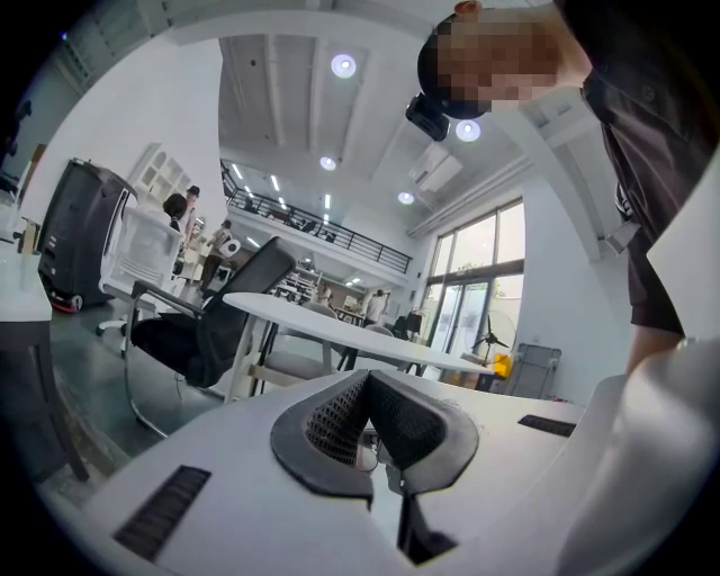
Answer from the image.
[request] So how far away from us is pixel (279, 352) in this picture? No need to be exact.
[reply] 89 centimetres
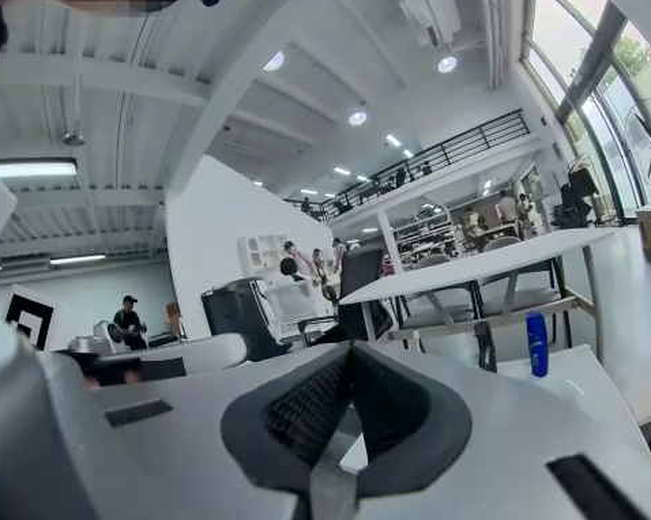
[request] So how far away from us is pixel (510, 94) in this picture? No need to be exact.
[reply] 312 centimetres
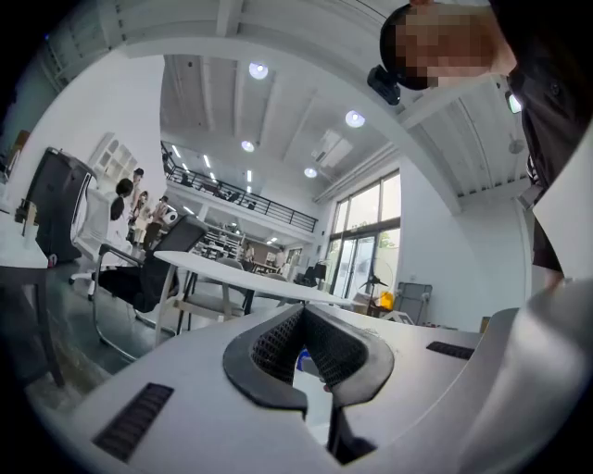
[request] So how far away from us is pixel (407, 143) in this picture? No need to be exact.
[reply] 108 centimetres
